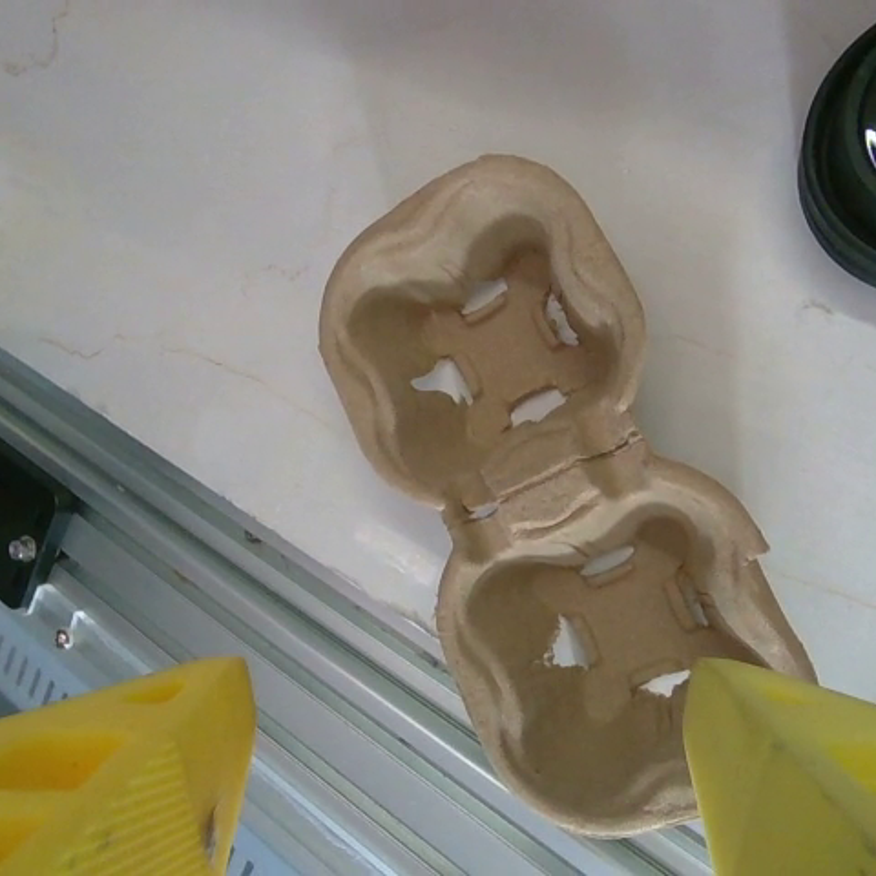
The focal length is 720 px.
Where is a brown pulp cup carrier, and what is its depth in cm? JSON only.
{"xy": [603, 570], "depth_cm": 25.7}
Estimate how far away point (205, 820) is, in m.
0.079
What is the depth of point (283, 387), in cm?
31.6
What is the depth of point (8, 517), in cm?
37.0
